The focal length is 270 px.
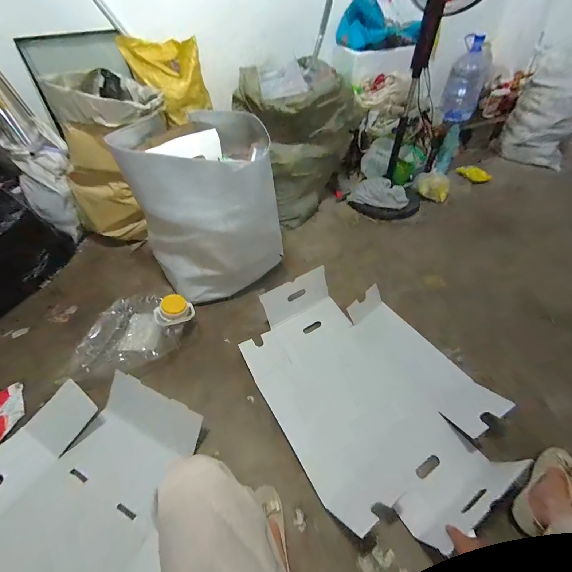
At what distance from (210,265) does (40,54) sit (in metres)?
1.466

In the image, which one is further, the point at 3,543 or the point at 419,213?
the point at 419,213

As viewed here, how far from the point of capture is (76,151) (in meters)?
1.092

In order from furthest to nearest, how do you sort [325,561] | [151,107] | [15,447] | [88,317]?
[88,317] → [151,107] → [15,447] → [325,561]

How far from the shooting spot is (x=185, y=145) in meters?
0.930

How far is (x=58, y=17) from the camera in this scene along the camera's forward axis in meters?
1.332

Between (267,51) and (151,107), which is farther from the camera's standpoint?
(267,51)

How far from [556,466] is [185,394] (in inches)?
40.51

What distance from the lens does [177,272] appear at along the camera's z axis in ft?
3.583

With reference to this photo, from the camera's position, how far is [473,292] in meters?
1.113

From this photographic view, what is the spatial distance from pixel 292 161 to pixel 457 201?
1.300m

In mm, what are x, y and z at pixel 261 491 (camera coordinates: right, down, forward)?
(-62, 501, 679)

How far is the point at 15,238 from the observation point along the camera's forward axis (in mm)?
1233

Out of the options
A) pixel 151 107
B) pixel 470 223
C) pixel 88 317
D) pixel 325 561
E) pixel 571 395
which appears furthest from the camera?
pixel 470 223

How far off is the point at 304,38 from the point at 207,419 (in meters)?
2.505

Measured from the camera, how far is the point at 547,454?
0.715 m

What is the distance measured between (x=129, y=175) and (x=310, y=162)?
0.866m

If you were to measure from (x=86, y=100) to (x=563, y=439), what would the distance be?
6.332 feet

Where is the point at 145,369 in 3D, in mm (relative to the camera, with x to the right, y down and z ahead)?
(-476, 281, 925)

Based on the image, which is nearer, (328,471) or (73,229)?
(328,471)

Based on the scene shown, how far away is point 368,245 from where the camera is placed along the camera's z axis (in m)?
1.257

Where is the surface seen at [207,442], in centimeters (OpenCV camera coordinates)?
(-23.2, 45.9, 81.2)

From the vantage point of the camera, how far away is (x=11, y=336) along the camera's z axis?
3.626 feet
